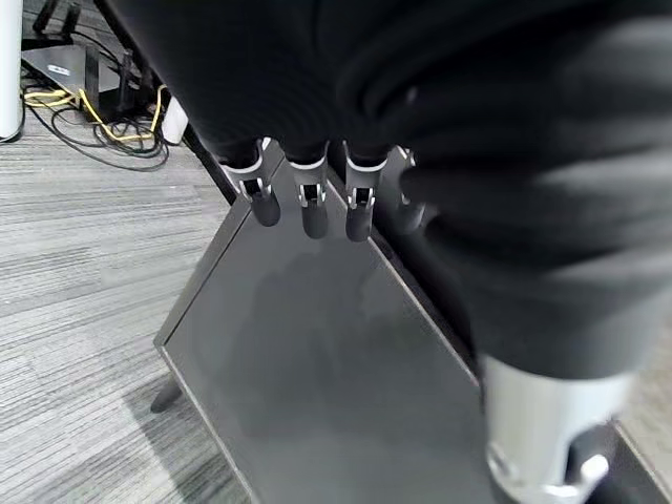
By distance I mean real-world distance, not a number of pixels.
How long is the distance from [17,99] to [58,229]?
0.33 meters

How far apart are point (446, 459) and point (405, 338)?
114 millimetres

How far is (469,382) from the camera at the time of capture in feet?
0.82

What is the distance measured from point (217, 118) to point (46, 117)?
108.8 centimetres

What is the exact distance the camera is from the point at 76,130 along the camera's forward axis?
83.9 centimetres

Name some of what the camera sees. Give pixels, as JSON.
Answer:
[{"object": "dark cabinet", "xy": [316, 379]}]

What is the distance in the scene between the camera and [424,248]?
237 mm

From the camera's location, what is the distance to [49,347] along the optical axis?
1.967ft

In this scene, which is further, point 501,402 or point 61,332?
point 61,332

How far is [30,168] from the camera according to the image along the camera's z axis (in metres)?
0.74

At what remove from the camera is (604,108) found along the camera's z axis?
1.83 inches

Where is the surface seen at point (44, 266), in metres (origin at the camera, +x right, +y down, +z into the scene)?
(-0.608, -0.008, 0.666)

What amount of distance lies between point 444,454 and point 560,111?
0.30m

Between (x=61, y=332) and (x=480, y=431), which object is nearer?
(x=480, y=431)

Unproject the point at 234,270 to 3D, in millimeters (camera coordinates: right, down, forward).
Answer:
(-127, 0, 380)

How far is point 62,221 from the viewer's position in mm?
726

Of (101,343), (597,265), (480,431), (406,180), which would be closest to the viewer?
(597,265)

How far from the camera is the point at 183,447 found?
0.62 m
